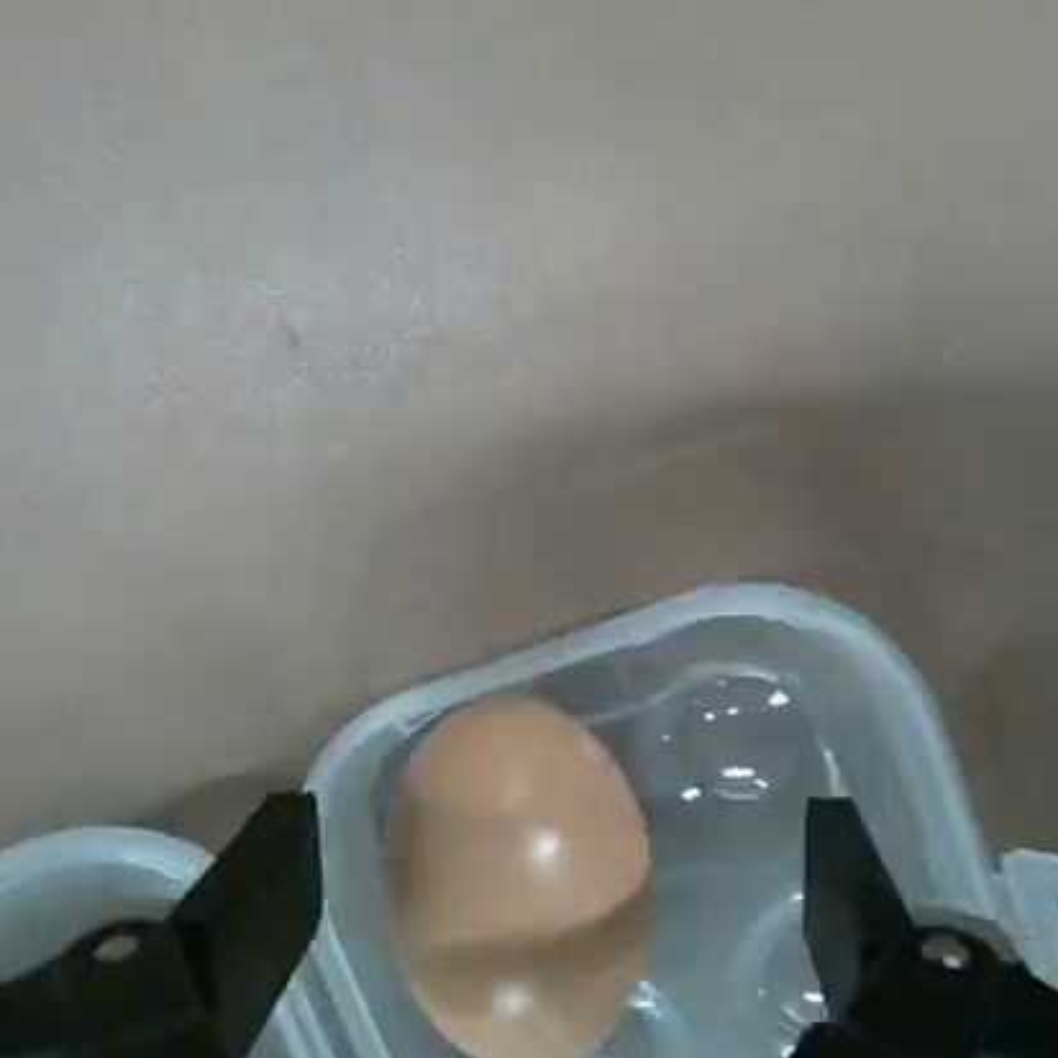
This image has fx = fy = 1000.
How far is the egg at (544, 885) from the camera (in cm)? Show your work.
Real span ≈ 4.0 cm
Endpoints: (390, 885), (646, 885)
Apparent span = 646 − 390 = 256 px
Distance = focal length × real span ÷ apparent span = 1000 × 4.0 ÷ 256 = 15.6 cm
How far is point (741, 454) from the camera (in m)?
0.173
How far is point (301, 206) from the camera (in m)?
0.174
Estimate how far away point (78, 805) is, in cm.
18.7
